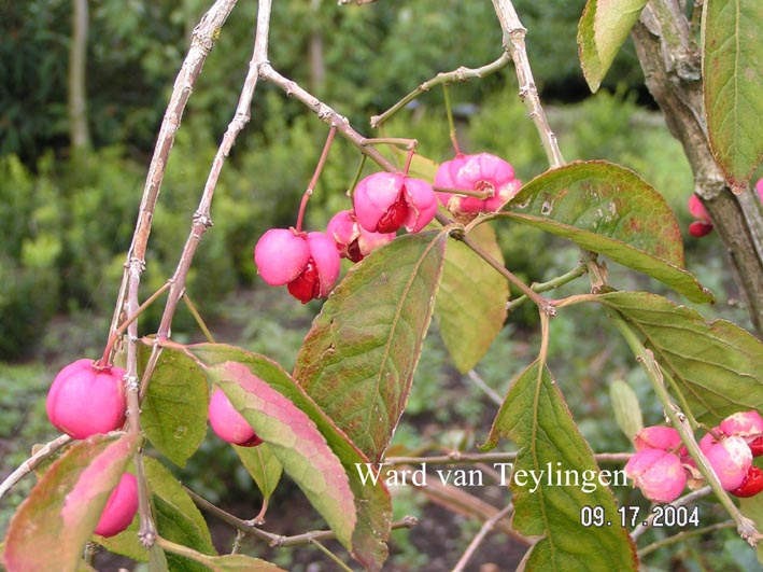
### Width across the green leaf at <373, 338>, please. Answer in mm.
Approximately 16 mm.

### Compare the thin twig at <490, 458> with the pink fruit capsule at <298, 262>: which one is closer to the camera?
The pink fruit capsule.

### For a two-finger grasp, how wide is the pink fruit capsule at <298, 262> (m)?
Approximately 0.013 m.

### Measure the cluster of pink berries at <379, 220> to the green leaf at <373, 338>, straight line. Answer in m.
Approximately 0.018 m.

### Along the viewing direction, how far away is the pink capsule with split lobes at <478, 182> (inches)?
Approximately 8.6 in.

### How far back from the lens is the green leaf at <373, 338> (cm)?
Approximately 19.5 cm.

